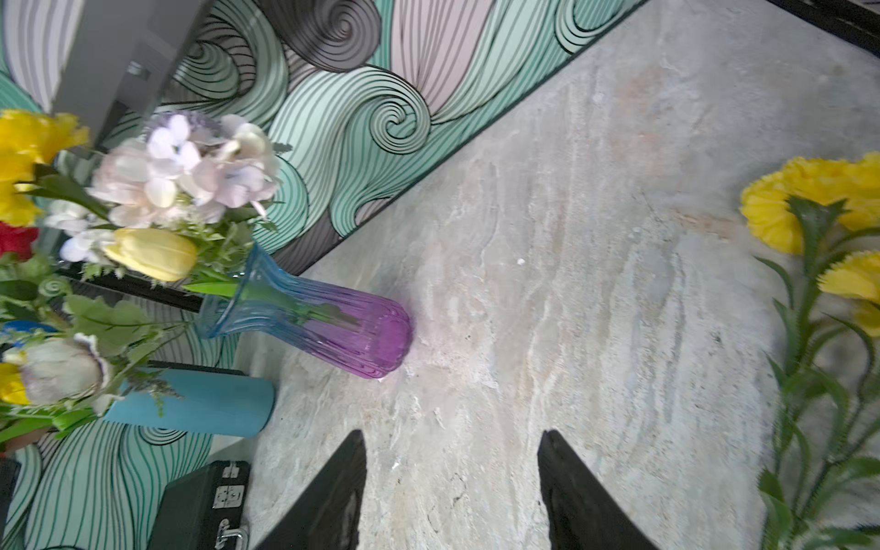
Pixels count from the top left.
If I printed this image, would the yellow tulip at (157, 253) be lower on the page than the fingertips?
no
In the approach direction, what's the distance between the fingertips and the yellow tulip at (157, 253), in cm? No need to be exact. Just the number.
13
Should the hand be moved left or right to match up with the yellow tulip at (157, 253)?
left
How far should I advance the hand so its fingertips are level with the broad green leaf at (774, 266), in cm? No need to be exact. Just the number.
15
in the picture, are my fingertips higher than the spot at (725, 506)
yes
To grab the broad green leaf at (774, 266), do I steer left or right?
right
